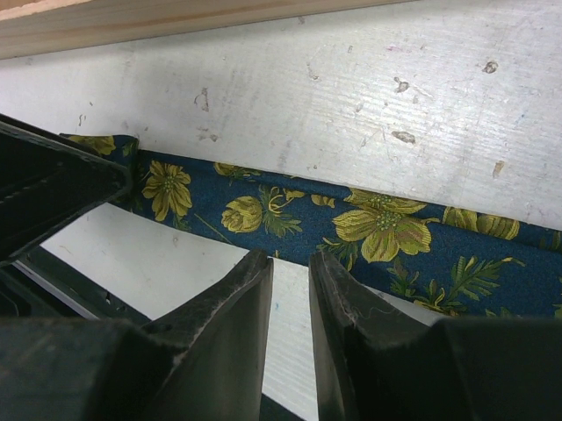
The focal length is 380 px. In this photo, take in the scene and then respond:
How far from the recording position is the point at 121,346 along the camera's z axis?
0.115ft

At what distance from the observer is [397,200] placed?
0.567 ft

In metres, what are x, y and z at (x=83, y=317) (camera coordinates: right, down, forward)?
(-0.151, 0.082, 0.298)

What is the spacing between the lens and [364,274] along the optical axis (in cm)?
17.1

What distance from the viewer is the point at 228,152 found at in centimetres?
22.2

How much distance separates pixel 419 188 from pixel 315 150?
0.055 m

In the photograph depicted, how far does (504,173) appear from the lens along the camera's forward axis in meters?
0.155

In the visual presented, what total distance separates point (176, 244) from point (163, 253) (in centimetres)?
1.3

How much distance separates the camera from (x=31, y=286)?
0.328 m

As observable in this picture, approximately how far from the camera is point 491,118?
0.515 feet

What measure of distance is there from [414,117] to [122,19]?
6.95 inches

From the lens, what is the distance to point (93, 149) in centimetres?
21.4

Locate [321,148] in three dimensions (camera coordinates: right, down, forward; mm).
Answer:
(21, -32, 194)

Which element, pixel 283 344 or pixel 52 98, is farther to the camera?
pixel 52 98

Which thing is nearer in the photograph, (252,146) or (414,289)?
(414,289)

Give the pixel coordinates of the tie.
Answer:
(384,228)

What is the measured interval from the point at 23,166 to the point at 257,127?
112mm

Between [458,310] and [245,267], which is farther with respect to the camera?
[458,310]
